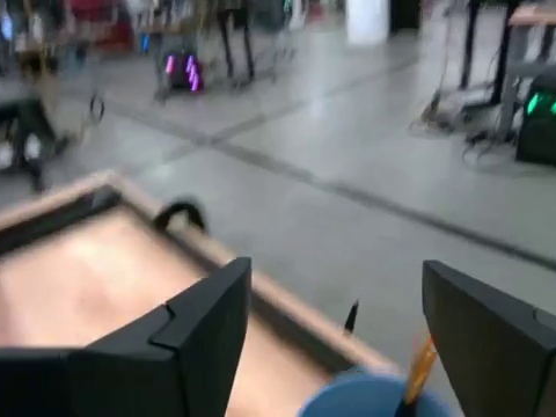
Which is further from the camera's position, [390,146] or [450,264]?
[390,146]

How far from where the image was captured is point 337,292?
5.352ft

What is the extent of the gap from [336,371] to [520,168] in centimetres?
255.2

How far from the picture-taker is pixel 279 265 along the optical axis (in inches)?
72.44

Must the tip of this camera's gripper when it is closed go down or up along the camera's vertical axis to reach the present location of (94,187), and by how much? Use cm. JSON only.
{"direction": "up", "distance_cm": 5.9}

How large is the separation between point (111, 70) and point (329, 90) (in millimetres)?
3966

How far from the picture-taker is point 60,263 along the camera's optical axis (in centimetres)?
55.0

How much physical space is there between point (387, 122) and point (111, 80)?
14.725 ft

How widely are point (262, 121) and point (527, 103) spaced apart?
226.5 cm

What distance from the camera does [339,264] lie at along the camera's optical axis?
179.0cm

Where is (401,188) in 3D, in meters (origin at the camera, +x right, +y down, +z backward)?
(0.781, -0.128, -2.333)

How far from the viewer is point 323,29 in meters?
6.461

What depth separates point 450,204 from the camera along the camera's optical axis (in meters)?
2.106

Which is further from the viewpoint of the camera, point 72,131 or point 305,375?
point 72,131

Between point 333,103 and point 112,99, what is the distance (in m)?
3.109

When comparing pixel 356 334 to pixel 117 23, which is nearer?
pixel 356 334

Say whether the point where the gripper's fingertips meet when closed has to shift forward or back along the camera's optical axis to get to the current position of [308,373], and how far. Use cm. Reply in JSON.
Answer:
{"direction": "forward", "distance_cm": 23.1}

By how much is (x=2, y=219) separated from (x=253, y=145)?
2630mm

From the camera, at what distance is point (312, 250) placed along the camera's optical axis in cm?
190.5

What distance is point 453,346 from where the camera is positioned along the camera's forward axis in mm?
83

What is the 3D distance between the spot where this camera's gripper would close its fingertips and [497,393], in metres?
0.049

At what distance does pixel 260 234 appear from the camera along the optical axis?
6.844ft

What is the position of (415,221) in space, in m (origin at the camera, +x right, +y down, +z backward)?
(0.750, 0.073, -2.008)

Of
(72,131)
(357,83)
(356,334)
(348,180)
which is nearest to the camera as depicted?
(356,334)

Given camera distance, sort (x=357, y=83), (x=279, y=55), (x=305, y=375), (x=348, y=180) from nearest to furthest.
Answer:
1. (x=305, y=375)
2. (x=348, y=180)
3. (x=357, y=83)
4. (x=279, y=55)

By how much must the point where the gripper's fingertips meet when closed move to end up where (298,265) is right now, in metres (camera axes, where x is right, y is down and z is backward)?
(0.084, 0.258, -1.713)

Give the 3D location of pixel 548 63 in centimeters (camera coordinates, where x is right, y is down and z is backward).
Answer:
(172.7, -92.9, -228.3)
